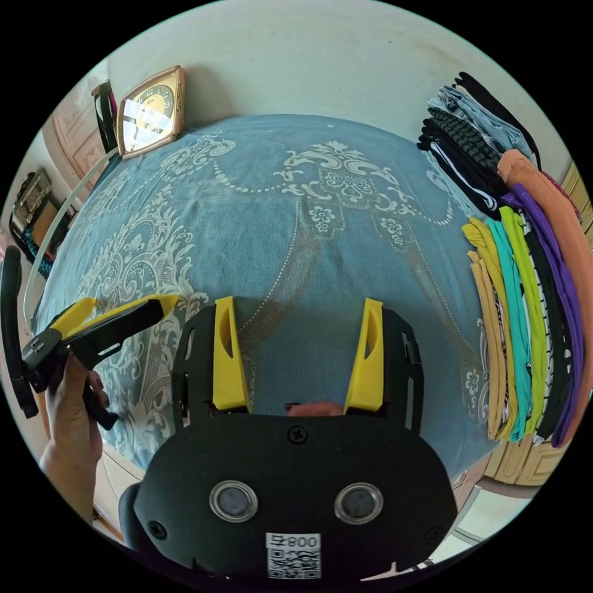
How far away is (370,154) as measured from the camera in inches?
18.23

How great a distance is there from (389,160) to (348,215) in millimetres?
420

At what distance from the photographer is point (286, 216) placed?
34.0 centimetres

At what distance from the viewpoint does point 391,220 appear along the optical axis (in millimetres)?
348

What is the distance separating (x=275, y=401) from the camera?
22.6 cm

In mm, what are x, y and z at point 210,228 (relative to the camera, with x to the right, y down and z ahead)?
(-189, -158, 328)

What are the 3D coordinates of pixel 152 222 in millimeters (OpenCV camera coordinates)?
(-390, -213, 338)

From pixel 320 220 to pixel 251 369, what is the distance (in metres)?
0.306

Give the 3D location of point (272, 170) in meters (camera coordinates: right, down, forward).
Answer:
(-0.074, -0.365, 0.400)

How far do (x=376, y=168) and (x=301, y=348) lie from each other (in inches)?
23.01

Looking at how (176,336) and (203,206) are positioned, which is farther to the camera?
(203,206)

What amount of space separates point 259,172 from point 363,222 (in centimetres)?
31.3

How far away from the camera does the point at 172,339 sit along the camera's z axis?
0.249m

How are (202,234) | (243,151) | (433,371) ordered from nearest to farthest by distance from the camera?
(433,371), (202,234), (243,151)

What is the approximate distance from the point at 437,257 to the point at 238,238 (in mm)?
440

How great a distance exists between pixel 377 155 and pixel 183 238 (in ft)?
2.268

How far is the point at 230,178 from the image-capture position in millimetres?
388

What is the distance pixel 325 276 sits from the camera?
29.3 cm

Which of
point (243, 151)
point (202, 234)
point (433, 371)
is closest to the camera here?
point (433, 371)

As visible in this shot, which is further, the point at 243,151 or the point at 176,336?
the point at 243,151

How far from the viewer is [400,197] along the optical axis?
386 millimetres

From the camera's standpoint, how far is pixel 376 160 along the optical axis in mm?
451
